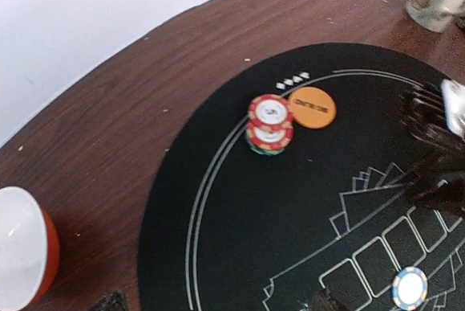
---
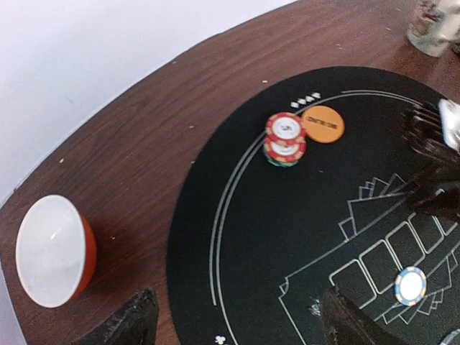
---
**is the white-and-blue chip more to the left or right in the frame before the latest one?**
Right.

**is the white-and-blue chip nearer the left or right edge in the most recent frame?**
Right.

